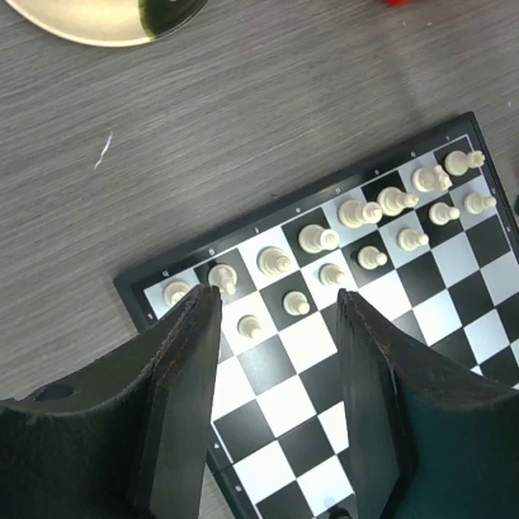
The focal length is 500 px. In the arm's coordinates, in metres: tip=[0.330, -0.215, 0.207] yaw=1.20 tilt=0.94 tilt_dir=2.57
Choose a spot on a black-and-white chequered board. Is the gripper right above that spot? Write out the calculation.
Black-and-white chequered board: at (462, 293)
Spot straight below the gripper: (210, 279)
Gap right in the picture ~ 0.186 m
Gap up in the picture ~ -0.014 m
Picture right, in the arm's axes = (cos(yaw), sin(yaw)) = (cos(1.20), sin(1.20)) = (0.362, 0.932)
Picture up, in the arm's axes = (-sin(yaw), cos(yaw)) = (-0.932, 0.362)
Move = gap right * picture right + gap up * picture up = 0.186 * (0.362, 0.932) + (-0.014) * (-0.932, 0.362) = (0.080, 0.168) m
Goal = tip + move = (0.330, -0.215) + (0.080, 0.168) = (0.410, -0.047) m
Length of the move = sqrt(0.080**2 + 0.168**2) = 0.186 m
Lined up (within 0.02 m)? 0.186 >= 0.02, so no
